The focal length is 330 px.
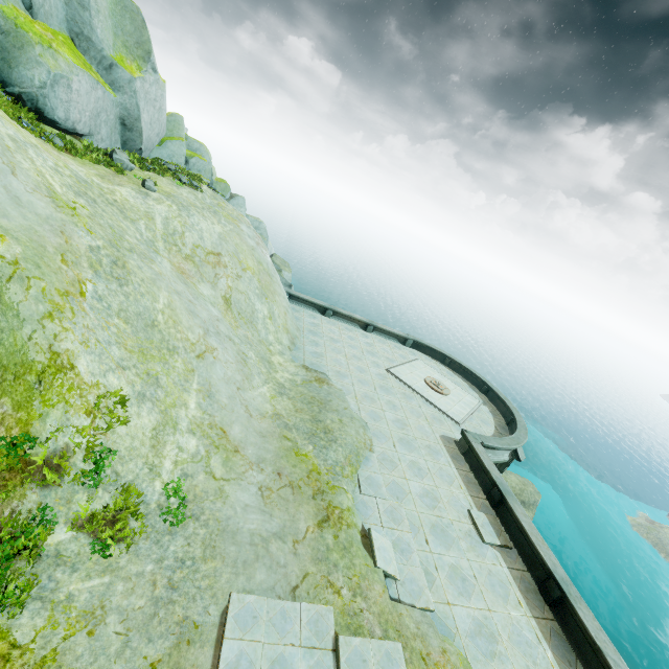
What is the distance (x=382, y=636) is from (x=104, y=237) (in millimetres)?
12910

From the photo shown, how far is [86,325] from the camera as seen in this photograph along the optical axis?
8.11 metres

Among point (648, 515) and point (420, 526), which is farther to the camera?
point (648, 515)

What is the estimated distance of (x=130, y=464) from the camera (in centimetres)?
813

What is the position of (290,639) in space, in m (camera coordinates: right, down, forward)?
(-0.91, 6.27, 6.89)

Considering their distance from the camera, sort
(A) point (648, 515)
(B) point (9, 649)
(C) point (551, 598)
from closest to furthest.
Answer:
(B) point (9, 649), (C) point (551, 598), (A) point (648, 515)

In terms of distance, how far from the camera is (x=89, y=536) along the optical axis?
22.6ft

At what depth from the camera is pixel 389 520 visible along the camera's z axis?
37.4 ft

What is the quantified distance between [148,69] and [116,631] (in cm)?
2293

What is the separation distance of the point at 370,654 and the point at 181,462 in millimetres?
6249

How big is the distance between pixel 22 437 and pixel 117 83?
58.7ft

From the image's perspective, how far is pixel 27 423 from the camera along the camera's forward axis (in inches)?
270

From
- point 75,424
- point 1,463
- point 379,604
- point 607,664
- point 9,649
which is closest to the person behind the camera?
point 9,649

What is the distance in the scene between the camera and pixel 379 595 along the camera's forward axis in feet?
28.0

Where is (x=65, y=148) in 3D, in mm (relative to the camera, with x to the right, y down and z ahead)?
(-10838, -7471, 13469)

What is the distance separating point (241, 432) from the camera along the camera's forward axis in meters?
11.1

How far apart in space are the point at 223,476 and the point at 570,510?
154 feet

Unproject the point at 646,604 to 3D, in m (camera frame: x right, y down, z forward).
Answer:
(30.02, 26.00, 32.19)

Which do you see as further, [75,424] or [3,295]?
[75,424]

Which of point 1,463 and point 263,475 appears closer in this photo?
point 1,463

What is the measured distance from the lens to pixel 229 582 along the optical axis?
7.39 meters

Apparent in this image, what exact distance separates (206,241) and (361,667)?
631 inches

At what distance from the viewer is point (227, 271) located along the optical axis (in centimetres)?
1681
